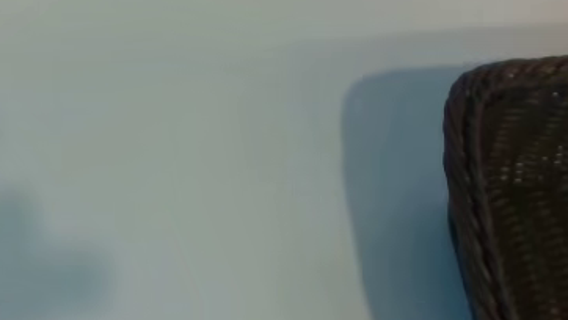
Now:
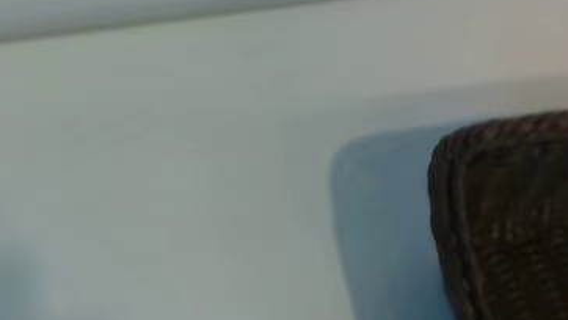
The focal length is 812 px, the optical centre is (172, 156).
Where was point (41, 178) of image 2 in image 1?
[43, 97]
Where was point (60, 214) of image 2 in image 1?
[61, 135]
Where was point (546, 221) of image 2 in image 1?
[556, 168]
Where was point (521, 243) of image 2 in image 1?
[529, 189]
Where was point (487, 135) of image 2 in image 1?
[507, 75]
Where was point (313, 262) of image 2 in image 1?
[317, 197]
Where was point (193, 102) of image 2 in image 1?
[203, 28]
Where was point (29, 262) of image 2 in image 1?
[28, 182]
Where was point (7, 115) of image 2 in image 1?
[9, 31]
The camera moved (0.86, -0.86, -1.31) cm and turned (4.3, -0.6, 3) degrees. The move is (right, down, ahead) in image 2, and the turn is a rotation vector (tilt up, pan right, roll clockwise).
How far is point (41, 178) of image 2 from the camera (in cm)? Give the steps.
Match in image 1: (43, 97)
Lens distortion: small
With the camera's turn undone = (43, 97) rotated by (-4.3, 0.6, -3) degrees = (51, 165)
Shift in y = 165 − 178 = -13 px
Pixels from centre = 165 − 156 = 9 px
Depth = (focal length × move down − pixels from centre × move ahead) / shift = (812 × (-0.86) − 9 × (-1.31)) / (-13) = (-698.32 − (-11.79)) / (-13) = -686.53 / (-13) = 52.8 cm
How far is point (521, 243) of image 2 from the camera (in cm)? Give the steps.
Match in image 1: (529, 189)
Lens distortion: small
With the camera's turn undone = (529, 189) rotated by (-4.3, 0.6, -3) degrees = (544, 231)
Shift in x = 544 − 521 = 23 px
Pixels from centre = 544 − 172 = 372 px
Depth = (focal length × move right − pixels from centre × move ahead) / shift = (812 × 0.86 − 372 × (-1.31)) / 23 = (698.32 − (-487.32)) / 23 = 1185.64 / 23 = 51.5 cm
